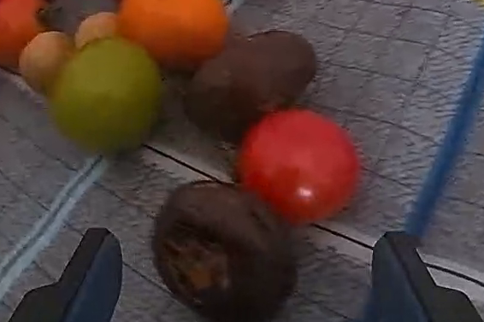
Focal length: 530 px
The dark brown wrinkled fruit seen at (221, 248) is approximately 0.037 m in width.
